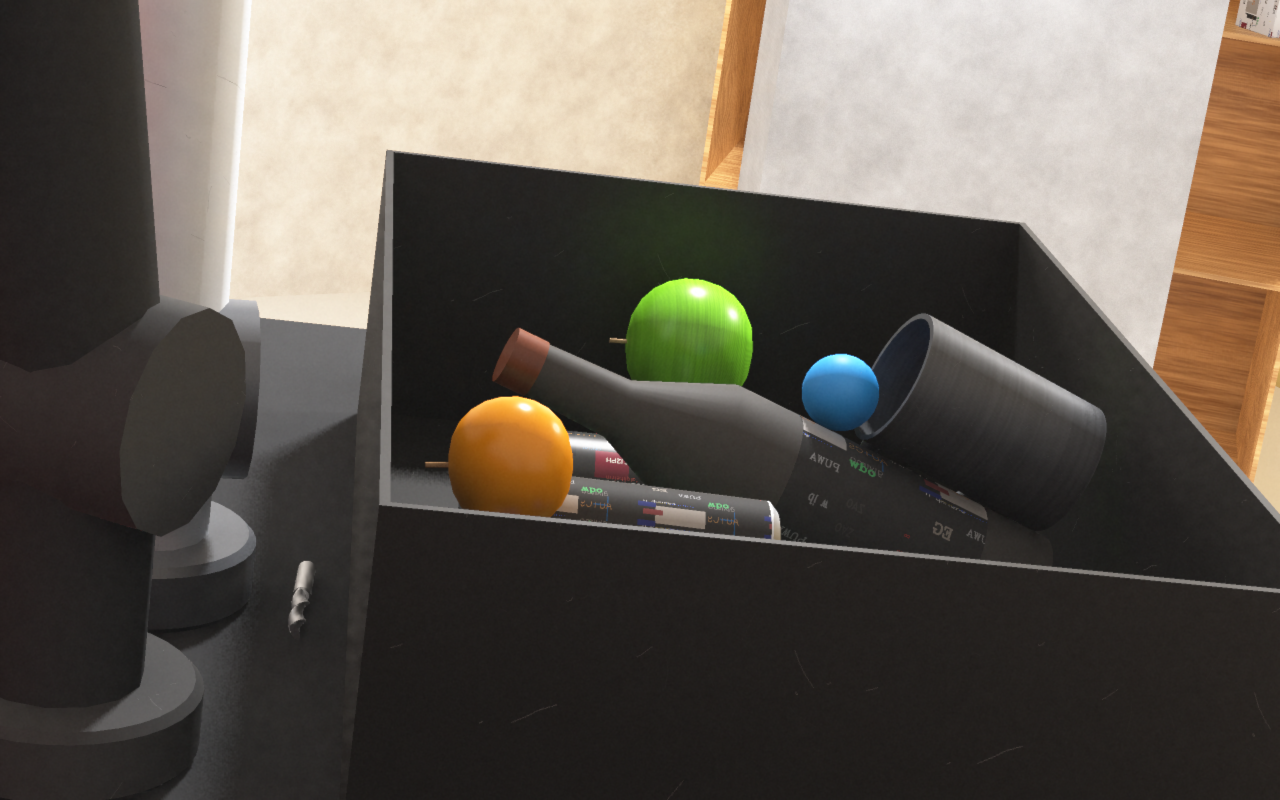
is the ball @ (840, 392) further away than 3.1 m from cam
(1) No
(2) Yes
1
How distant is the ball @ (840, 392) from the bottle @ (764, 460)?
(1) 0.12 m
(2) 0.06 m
2
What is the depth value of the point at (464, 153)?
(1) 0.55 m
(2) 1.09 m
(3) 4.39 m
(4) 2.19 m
3
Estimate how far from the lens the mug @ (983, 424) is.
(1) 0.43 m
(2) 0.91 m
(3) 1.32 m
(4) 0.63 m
3
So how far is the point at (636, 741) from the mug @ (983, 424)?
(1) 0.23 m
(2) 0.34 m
2
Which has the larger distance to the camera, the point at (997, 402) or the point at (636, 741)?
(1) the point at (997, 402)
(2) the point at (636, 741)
1
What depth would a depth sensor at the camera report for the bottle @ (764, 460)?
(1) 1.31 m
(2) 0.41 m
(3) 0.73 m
1
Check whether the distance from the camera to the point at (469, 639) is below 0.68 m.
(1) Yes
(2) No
2
